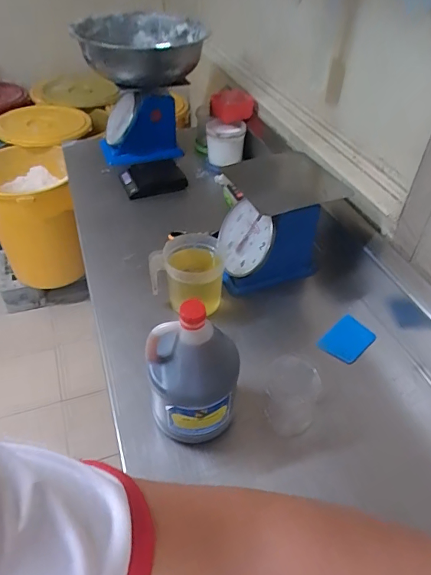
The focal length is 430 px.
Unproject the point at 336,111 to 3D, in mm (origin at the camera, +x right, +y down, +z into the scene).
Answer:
(338, -489, 1197)

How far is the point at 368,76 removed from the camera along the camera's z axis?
106.0 cm

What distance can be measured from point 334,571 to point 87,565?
176 mm

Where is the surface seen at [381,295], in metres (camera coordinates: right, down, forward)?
(0.397, 0.019, 1.025)

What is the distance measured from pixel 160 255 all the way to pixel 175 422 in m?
0.389

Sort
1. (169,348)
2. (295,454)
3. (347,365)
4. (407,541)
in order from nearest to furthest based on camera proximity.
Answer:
(407,541), (169,348), (295,454), (347,365)

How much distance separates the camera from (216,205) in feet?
4.850

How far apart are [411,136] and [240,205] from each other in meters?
0.421

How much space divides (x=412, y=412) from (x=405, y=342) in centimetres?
15.9

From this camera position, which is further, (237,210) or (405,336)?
(237,210)

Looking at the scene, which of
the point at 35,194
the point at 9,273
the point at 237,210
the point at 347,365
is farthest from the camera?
the point at 9,273

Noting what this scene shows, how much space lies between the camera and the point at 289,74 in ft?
4.641

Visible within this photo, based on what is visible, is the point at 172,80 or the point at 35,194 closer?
the point at 172,80

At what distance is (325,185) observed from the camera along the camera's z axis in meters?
1.121

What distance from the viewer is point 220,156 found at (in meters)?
1.504

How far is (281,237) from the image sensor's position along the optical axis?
0.990 meters

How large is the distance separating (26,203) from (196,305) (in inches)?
51.70

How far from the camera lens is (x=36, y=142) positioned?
2072 millimetres

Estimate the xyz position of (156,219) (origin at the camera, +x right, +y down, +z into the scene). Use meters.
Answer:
(-0.202, -0.232, 1.463)

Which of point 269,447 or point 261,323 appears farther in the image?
point 261,323

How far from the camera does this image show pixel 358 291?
107.4 cm

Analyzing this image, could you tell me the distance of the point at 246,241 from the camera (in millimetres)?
1070

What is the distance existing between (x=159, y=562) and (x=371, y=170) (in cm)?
106.1
